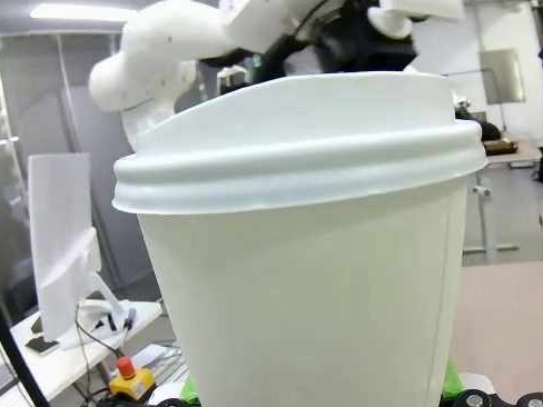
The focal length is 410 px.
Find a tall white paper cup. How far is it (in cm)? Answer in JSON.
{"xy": [303, 230], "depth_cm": 6.1}
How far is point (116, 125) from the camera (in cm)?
345.3
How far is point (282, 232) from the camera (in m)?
0.061
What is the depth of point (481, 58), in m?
5.074
